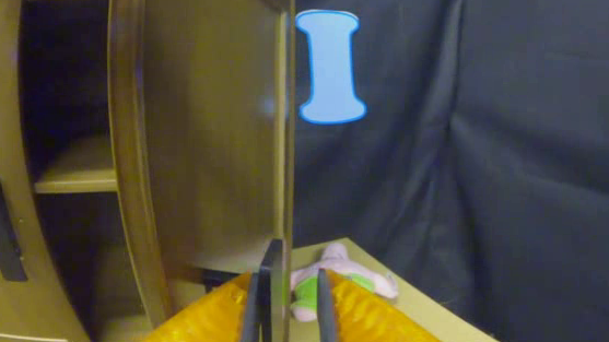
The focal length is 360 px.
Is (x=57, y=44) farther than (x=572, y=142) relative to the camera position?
No

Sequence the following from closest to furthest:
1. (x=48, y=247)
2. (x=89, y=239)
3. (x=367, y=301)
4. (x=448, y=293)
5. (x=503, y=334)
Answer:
(x=367, y=301) → (x=48, y=247) → (x=89, y=239) → (x=503, y=334) → (x=448, y=293)

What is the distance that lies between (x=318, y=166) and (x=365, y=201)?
21.4 centimetres

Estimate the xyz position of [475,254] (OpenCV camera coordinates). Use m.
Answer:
(0.564, 0.326, 1.032)

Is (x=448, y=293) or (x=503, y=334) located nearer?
(x=503, y=334)

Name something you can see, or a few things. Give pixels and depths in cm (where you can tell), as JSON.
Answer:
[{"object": "dark handle", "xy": [271, 318]}, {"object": "small pink-and-green soft toy", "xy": [335, 256], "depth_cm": 78.2}]

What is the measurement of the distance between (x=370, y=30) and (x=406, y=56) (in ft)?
0.445

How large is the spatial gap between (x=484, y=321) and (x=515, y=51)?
0.970m

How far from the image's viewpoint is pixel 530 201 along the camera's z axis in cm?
79.9

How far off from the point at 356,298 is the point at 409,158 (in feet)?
3.097

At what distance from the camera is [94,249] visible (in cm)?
63.8

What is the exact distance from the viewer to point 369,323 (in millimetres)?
106

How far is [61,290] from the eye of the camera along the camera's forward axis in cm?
30.6

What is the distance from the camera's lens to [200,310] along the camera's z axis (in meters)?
0.113

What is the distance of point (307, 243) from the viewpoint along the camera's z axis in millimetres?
965

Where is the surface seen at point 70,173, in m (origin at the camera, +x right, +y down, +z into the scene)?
(-0.251, 0.010, 0.315)

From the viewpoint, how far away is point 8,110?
231 millimetres

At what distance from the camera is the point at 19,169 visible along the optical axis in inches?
9.88
